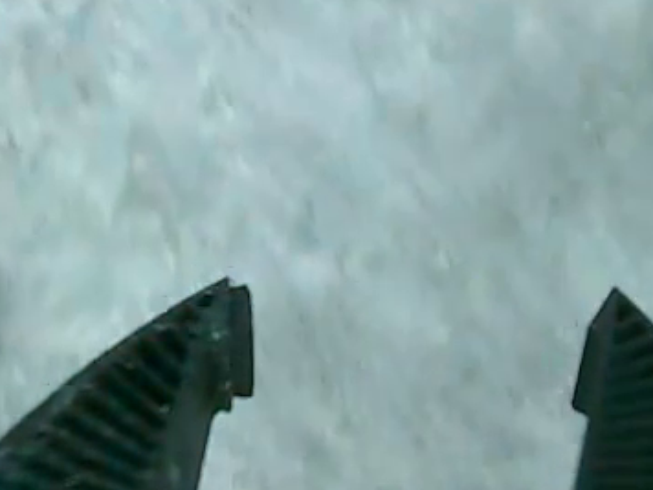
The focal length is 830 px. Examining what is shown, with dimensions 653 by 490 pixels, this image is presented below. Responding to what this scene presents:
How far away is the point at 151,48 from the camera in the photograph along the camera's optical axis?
0.166 meters

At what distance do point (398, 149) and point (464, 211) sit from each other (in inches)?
0.82

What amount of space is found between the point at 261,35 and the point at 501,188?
0.061 meters

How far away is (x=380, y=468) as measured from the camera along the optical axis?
0.720 feet

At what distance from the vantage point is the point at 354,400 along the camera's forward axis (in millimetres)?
209

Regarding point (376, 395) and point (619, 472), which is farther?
point (376, 395)

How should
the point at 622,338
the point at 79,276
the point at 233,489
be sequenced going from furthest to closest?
1. the point at 233,489
2. the point at 79,276
3. the point at 622,338

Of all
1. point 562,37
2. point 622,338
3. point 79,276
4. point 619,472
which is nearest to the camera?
point 619,472

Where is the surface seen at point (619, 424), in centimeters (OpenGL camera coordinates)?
(3.5, -2.1, -10.3)

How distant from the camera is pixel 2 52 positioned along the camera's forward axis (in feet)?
0.547

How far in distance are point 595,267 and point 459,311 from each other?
0.104 feet

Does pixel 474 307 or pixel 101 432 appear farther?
pixel 474 307

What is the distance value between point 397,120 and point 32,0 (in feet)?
0.253

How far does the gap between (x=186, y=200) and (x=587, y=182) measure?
0.284 feet

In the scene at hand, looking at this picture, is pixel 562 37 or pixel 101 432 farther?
pixel 562 37

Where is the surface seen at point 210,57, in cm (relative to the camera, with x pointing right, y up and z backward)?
(-2.4, 3.8, -16.6)

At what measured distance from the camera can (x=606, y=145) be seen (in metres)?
0.175

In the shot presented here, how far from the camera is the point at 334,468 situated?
220mm

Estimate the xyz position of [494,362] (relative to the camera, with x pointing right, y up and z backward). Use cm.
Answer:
(4.0, -2.8, -20.2)

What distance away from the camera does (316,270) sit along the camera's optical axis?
0.190m

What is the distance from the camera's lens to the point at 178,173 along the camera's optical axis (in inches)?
7.03

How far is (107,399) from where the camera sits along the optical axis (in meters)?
0.104

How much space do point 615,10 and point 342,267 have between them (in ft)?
0.257
